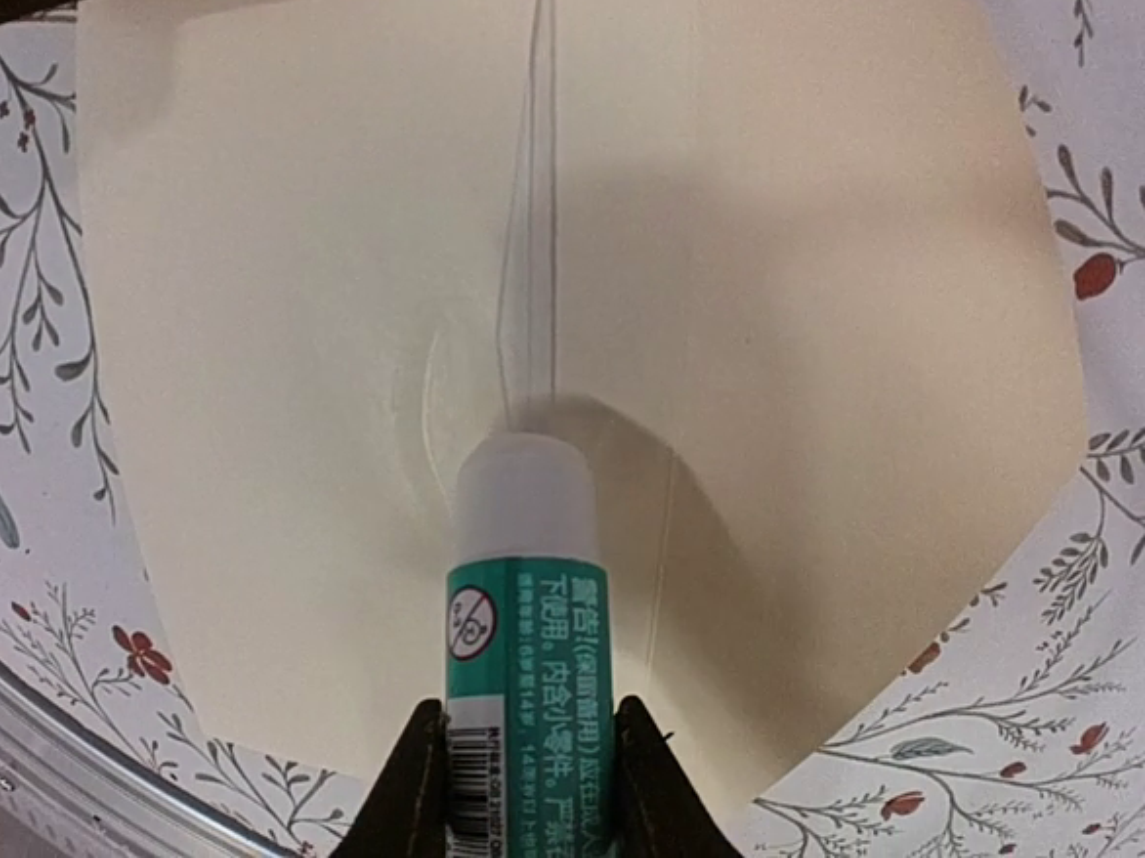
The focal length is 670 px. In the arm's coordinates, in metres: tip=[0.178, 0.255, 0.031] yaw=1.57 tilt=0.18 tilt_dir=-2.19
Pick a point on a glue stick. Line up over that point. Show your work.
Glue stick: at (530, 735)
Where the gripper would land: (550, 620)
Gap right in the picture ~ 0.002 m
Gap up in the picture ~ 0.015 m, ignoring height (the point only appears below the landing spot because of the viewpoint)
Picture right, in the arm's axes = (cos(yaw), sin(yaw)) = (cos(1.57), sin(1.57)) = (0.001, 1.000)
Picture up, in the arm's axes = (-sin(yaw), cos(yaw)) = (-1.000, 0.001)
Move = gap right * picture right + gap up * picture up = 0.002 * (0.001, 1.000) + 0.015 * (-1.000, 0.001) = (-0.015, 0.002) m
Goal = tip + move = (0.178, 0.255) + (-0.015, 0.002) = (0.163, 0.257) m
Length of the move = sqrt((-0.015)**2 + 0.002**2) = 0.015 m
Lined up before moving (within 0.02 m)? 0.015 < 0.02, so yes
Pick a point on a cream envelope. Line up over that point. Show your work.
Cream envelope: at (813, 344)
Where the gripper would land: (550, 620)
Gap right in the picture ~ 0.041 m
Gap up in the picture ~ 0.053 m
Picture right, in the arm's axes = (cos(yaw), sin(yaw)) = (cos(1.57), sin(1.57)) = (0.001, 1.000)
Picture up, in the arm's axes = (-sin(yaw), cos(yaw)) = (-1.000, 0.001)
Move = gap right * picture right + gap up * picture up = 0.041 * (0.001, 1.000) + 0.053 * (-1.000, 0.001) = (-0.053, 0.041) m
Goal = tip + move = (0.178, 0.255) + (-0.053, 0.041) = (0.125, 0.296) m
Length of the move = sqrt((-0.053)**2 + 0.041**2) = 0.067 m
Lined up before moving (within 0.02 m)? 0.067 >= 0.02, so no
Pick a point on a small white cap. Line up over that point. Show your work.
Small white cap: at (526, 505)
Where the gripper would land: (550, 620)
Gap right in the picture ~ -0.002 m
Gap up in the picture ~ 0.034 m
Picture right, in the arm's axes = (cos(yaw), sin(yaw)) = (cos(1.57), sin(1.57)) = (0.001, 1.000)
Picture up, in the arm's axes = (-sin(yaw), cos(yaw)) = (-1.000, 0.001)
Move = gap right * picture right + gap up * picture up = -0.002 * (0.001, 1.000) + 0.034 * (-1.000, 0.001) = (-0.034, -0.002) m
Goal = tip + move = (0.178, 0.255) + (-0.034, -0.002) = (0.144, 0.253) m
Length of the move = sqrt((-0.034)**2 + (-0.002)**2) = 0.034 m
Lined up before moving (within 0.02 m)? 0.034 >= 0.02, so no
